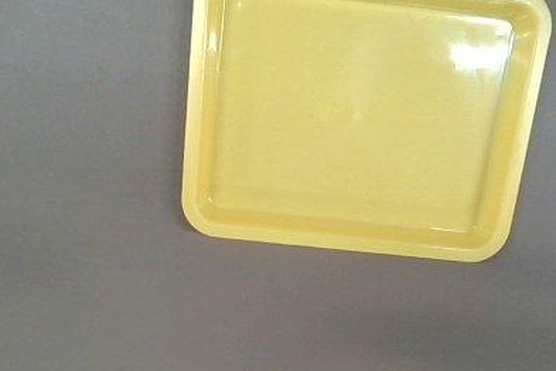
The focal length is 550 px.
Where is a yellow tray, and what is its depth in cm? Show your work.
Pixel: (362, 99)
Edge pixels: (188, 91), (530, 126)
Size in the image = sqrt((530 - 188)^2 + (126 - 91)^2) = 344 px
Actual size: about 33.2 cm
Depth = focal length * actual size / size in the image = 550 * 33.2 / 344 = 53.1 cm
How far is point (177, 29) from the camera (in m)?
0.529
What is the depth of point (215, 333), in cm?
61.3
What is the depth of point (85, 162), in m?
0.562
